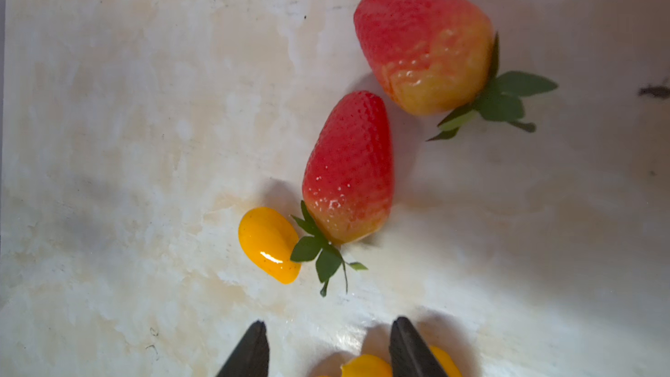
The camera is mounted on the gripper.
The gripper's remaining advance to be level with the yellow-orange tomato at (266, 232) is 6 centimetres.
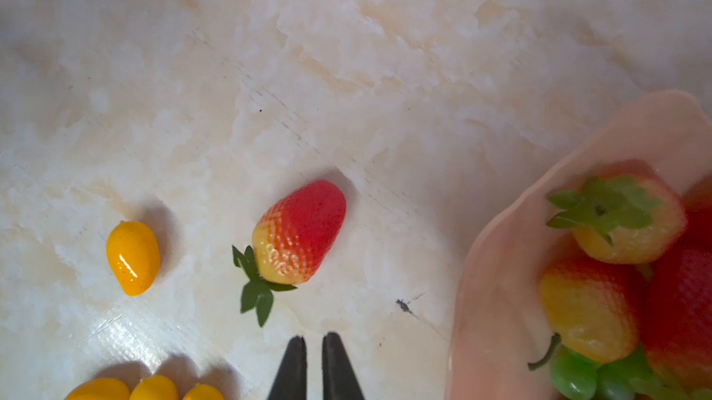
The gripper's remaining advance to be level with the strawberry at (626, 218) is 5 centimetres.
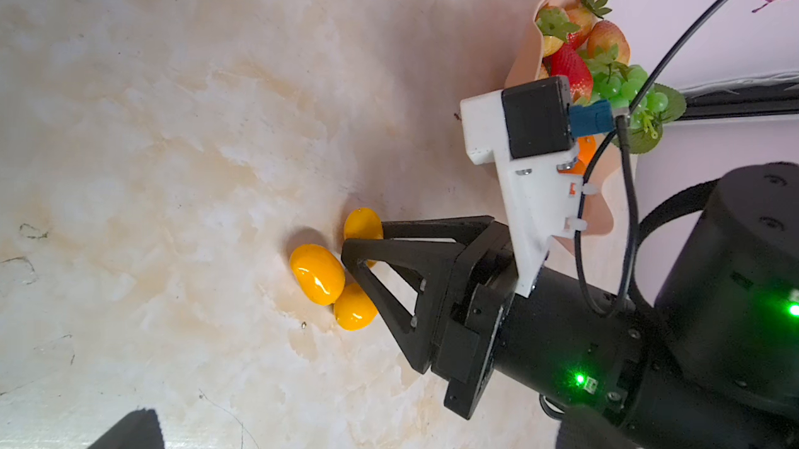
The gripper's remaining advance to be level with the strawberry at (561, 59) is 33 centimetres.
